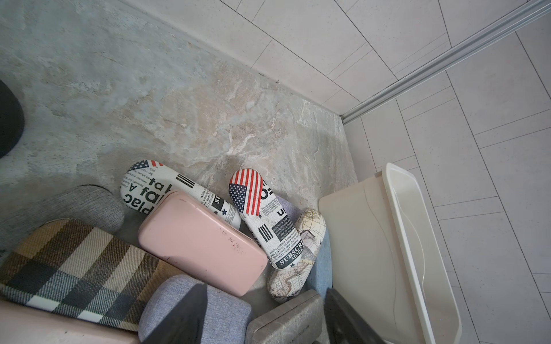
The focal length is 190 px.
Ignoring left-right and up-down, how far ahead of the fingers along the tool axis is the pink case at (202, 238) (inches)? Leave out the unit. 4.4
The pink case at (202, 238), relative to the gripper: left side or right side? left
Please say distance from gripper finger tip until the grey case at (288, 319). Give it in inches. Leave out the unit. 8.6
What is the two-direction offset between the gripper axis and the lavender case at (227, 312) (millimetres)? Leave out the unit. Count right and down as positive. [-45, 130]
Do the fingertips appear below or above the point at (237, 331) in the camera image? above
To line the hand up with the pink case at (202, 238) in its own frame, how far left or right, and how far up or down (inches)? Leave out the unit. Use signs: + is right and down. [-3.0, 2.8]
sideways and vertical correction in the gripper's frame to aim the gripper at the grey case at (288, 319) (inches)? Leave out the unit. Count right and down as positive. [1.2, 7.7]
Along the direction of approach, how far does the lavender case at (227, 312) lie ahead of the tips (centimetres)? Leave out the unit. 6.6
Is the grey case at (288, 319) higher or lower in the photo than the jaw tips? lower
